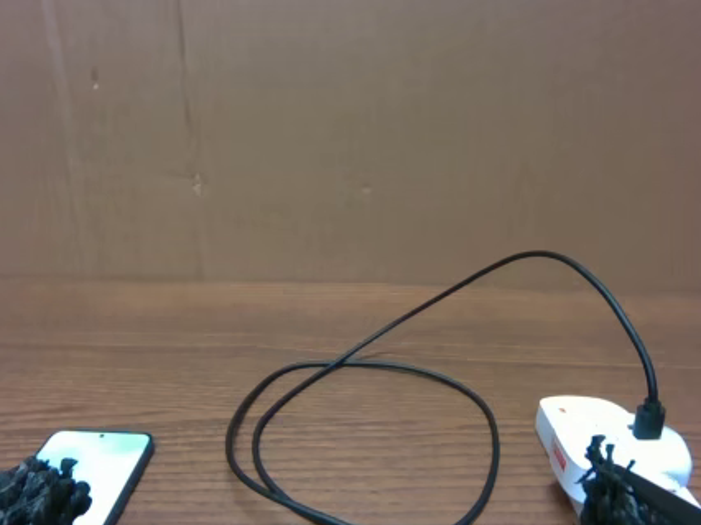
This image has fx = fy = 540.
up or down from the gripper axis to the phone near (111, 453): Down.
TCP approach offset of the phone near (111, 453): 21.2 cm.
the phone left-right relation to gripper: Left.
